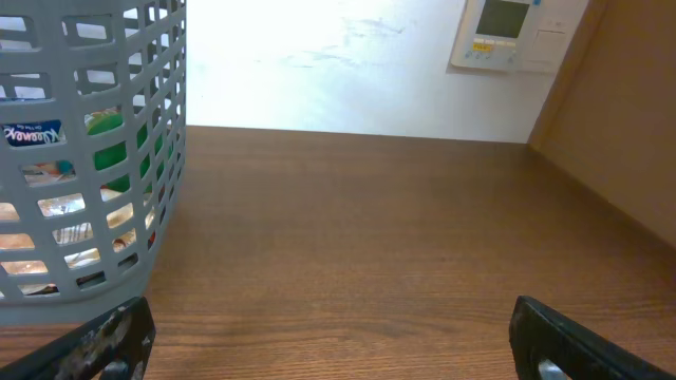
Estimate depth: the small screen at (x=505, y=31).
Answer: ~57.8 centimeters
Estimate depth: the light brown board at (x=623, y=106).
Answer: ~54.1 centimeters
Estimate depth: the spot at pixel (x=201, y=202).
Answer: ~41.1 centimeters
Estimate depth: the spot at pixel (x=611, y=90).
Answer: ~56.4 centimeters
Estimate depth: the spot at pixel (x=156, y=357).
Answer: ~24.8 centimeters
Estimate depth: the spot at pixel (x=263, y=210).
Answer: ~41.1 centimeters
